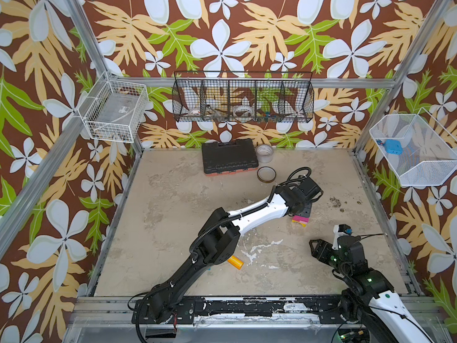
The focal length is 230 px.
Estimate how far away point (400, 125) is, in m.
0.952
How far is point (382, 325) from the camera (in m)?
0.587
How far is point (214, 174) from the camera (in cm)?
109.3
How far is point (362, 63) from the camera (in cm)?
90.3
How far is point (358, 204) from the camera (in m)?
1.025
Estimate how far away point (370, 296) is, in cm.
56.5
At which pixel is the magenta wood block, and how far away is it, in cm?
(304, 220), 91.4 cm
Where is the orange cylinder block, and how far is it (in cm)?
(237, 263), 84.6 cm
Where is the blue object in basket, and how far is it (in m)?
(393, 146), 0.873 m
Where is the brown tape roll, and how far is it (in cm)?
(265, 174), 111.1 cm
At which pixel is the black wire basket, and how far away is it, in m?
(240, 96), 0.987 m
